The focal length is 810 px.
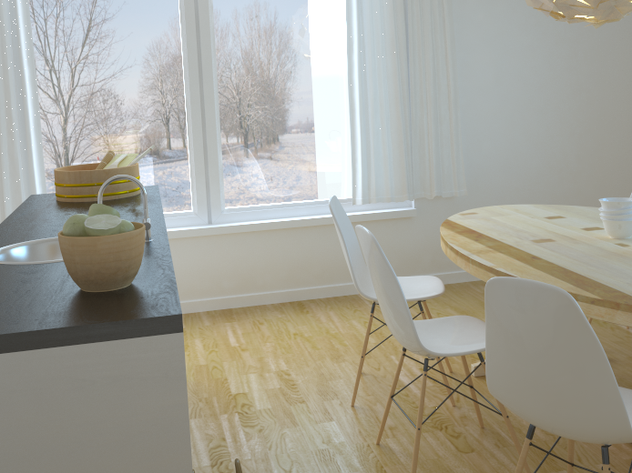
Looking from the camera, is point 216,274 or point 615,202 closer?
point 615,202

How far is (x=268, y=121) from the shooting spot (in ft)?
17.1

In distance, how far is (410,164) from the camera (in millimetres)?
5244

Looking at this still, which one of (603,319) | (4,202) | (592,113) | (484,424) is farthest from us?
(592,113)

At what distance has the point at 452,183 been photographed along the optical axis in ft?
17.7

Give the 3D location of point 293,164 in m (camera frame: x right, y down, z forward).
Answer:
(-0.15, -0.48, 5.30)

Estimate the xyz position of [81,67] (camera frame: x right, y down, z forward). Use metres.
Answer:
(-1.45, -1.04, 4.92)

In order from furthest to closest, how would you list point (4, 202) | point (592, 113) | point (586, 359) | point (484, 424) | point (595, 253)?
point (592, 113) → point (4, 202) → point (484, 424) → point (595, 253) → point (586, 359)

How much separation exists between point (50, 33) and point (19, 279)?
124 inches

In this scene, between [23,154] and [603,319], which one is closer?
[603,319]

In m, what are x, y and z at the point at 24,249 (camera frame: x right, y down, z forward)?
(-0.94, 0.04, 2.63)

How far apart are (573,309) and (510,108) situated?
12.2ft

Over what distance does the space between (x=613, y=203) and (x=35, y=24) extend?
3508mm

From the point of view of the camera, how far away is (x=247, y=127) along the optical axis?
205 inches

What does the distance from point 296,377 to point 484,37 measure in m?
2.71

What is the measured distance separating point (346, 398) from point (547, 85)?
291 centimetres

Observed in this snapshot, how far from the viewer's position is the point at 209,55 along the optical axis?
5.04 meters

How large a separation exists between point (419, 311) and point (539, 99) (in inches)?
69.1

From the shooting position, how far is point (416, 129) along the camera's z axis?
526 centimetres

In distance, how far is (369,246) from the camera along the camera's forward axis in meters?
2.84

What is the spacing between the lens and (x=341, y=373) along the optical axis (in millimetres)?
4030

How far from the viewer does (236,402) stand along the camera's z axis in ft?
12.3

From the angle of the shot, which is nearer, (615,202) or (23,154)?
(615,202)
